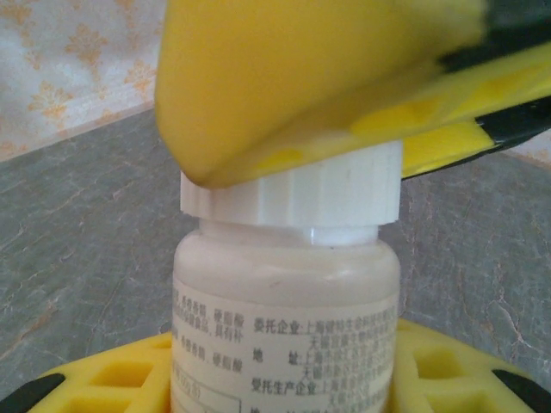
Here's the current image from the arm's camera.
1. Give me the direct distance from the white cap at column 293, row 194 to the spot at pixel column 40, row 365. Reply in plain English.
Around 28.3 cm.
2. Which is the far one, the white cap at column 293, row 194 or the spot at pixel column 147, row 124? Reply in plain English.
The spot at pixel column 147, row 124 sits farther back.
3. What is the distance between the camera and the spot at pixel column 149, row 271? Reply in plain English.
Around 31.5 cm.
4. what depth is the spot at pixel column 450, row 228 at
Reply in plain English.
Depth: 38.9 cm.
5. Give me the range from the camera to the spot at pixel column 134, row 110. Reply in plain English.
55.2 cm or so.
